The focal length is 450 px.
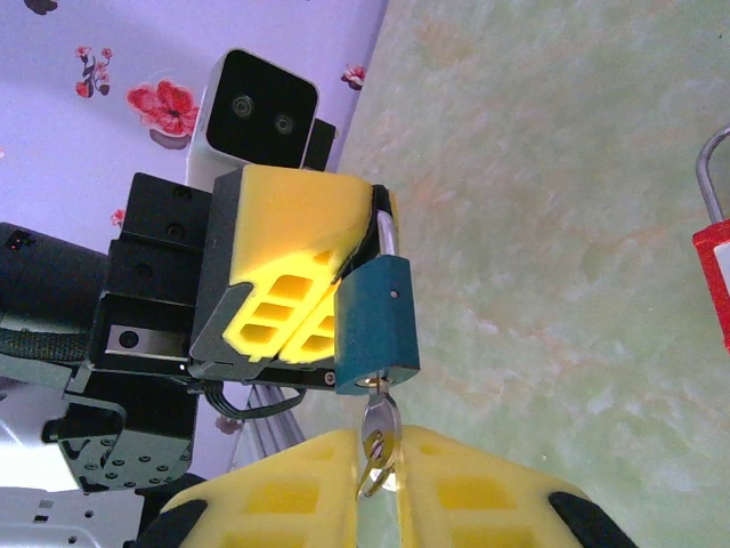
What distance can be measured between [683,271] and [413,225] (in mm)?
228

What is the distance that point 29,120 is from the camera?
54.7 cm

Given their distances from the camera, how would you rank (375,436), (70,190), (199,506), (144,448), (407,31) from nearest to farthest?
(199,506), (375,436), (144,448), (407,31), (70,190)

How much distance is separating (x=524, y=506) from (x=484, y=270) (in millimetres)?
229

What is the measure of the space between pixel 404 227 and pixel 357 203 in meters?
0.289

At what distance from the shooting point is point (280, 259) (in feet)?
0.351

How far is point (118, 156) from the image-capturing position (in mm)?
591

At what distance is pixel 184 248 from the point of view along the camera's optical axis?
0.157 m

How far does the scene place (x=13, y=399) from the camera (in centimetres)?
23.8

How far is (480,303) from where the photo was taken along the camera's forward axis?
27.7 centimetres

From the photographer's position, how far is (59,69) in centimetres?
54.9

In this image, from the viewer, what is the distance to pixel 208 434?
0.704 meters

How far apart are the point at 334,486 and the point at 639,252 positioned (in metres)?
0.180

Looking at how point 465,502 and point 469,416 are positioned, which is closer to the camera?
point 465,502

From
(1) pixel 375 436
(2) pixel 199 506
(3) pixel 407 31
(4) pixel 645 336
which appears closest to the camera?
(2) pixel 199 506

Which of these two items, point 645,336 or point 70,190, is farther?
point 70,190

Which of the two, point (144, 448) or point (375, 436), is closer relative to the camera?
point (375, 436)

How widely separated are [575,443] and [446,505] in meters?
0.156

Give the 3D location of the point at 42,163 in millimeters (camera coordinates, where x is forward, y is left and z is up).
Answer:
(561, 415, 142)

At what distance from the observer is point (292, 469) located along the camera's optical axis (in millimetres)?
73

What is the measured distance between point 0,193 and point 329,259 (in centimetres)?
63.9

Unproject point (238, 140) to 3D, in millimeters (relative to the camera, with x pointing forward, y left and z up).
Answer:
(177, 52, 53)

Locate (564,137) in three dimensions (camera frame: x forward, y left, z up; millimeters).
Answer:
(249, -111, 77)
